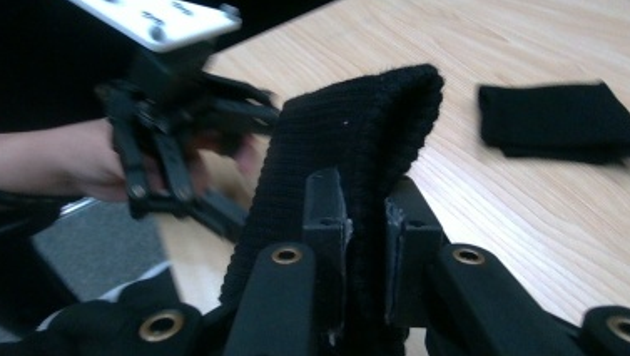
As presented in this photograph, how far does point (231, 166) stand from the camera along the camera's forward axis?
0.34 metres

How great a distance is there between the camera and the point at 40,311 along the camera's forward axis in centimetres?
37.0

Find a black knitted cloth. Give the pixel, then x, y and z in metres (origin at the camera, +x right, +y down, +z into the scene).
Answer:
(343,151), at (0.008, -0.007, 0.096)

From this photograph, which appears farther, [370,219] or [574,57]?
[574,57]

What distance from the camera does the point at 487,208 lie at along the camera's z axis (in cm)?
26.5

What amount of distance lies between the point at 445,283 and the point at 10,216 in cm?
37.1

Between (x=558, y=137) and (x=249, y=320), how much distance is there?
0.30m

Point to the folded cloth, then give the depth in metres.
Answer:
(562,124), 0.276 metres

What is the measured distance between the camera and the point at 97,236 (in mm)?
1159

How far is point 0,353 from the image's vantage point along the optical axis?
259mm

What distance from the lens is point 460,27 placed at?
429 millimetres

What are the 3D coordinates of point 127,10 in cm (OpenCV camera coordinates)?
(-10.0, -8.9, 19.5)

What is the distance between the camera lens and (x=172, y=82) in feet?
0.72

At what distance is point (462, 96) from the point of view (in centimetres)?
34.9

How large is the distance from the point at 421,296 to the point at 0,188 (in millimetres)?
327

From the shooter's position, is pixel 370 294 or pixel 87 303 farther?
pixel 87 303

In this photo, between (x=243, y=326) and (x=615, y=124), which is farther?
(x=615, y=124)

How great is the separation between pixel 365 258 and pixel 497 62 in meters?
0.37

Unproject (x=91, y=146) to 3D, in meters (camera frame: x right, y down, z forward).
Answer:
(-0.149, -0.021, 0.242)
